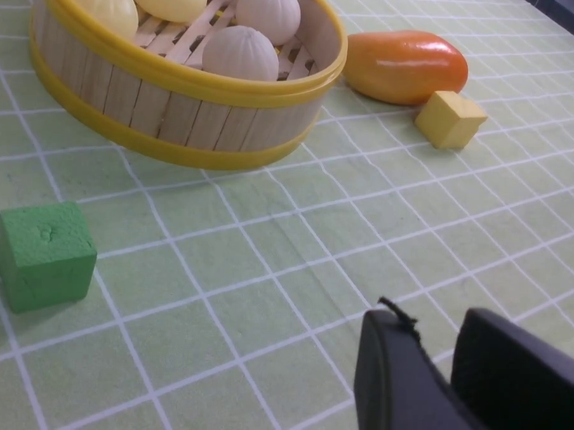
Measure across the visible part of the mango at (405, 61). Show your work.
Real size ≈ 6.5 cm
Edges: (405, 30), (405, 104)
Apparent size = 104 - 30 = 74 px
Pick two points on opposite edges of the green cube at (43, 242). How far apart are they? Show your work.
Real size ≈ 4.5 cm
Edges: (37, 206), (55, 303)
Apparent size = √((55 - 37)² + (303 - 206)²) = 99 px
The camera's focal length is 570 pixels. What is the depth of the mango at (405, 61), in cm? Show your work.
Depth = focal length · real size / apparent size = 570 · 6.5 / 74 = 50.1 cm
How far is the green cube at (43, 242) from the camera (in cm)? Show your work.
Depth = focal length · real size / apparent size = 570 · 4.5 / 99 = 25.9 cm
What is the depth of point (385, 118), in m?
0.49
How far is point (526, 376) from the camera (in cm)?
9.2
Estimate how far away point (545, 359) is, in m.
0.10
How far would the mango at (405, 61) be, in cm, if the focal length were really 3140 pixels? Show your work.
Depth = focal length · real size / apparent size = 3140 · 6.5 / 74 = 275.8 cm
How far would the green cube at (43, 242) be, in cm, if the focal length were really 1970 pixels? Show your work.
Depth = focal length · real size / apparent size = 1970 · 4.5 / 99 = 89.5 cm
